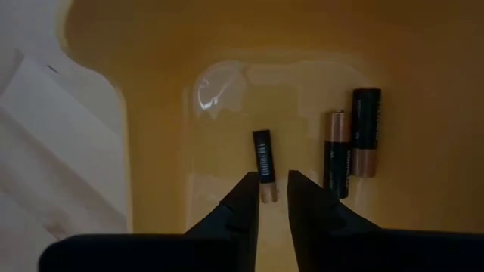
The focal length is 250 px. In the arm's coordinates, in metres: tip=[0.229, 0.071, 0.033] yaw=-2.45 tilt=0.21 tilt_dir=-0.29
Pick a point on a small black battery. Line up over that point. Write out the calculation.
Small black battery: pixel (264, 165)
Spot straight below the gripper: (268, 158)
Gap right in the picture ~ -0.002 m
Gap up in the picture ~ -0.004 m
Picture right, in the arm's axes = (cos(yaw), sin(yaw)) = (cos(-2.45), sin(-2.45)) = (-0.770, -0.638)
Picture up, in the arm's axes = (-sin(yaw), cos(yaw)) = (0.638, -0.770)
Move = gap right * picture right + gap up * picture up = -0.002 * (-0.770, -0.638) + (-0.004) * (0.638, -0.770) = (-0.001, 0.004) m
Target = tip + move = (0.229, 0.071) + (-0.001, 0.004) = (0.228, 0.075) m
Distance to move = sqrt((-0.001)**2 + 0.004**2) = 0.004 m
Lined up already (within 0.02 m)? 0.004 < 0.02, so yes
